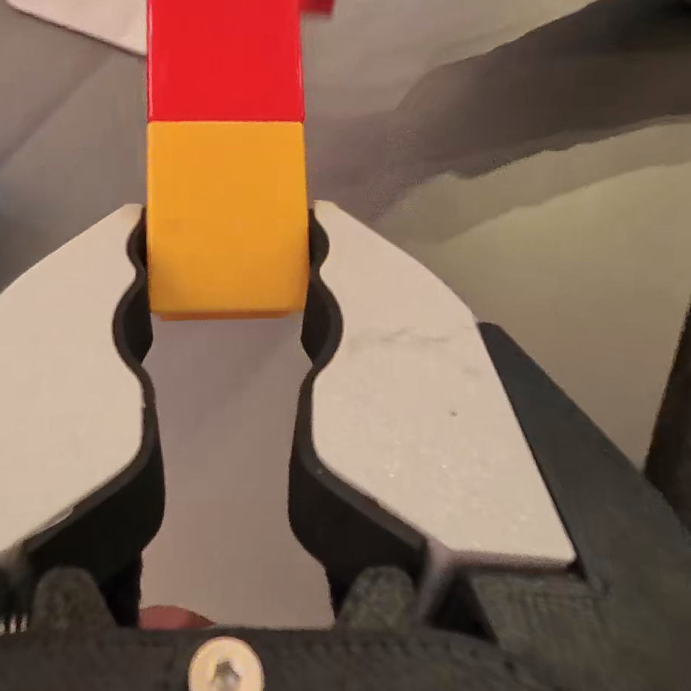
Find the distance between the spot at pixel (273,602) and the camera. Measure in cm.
It's roughly 24.6 centimeters from the lens.
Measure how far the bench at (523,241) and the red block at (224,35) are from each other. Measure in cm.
They're about 23.3 centimeters apart.
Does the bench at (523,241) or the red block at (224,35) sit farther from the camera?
The bench, it's more distant.
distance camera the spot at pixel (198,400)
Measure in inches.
Maybe 10.7 inches.
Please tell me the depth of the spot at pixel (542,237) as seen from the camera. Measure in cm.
Close to 31.8 centimeters.
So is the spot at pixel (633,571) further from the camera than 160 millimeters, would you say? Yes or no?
no
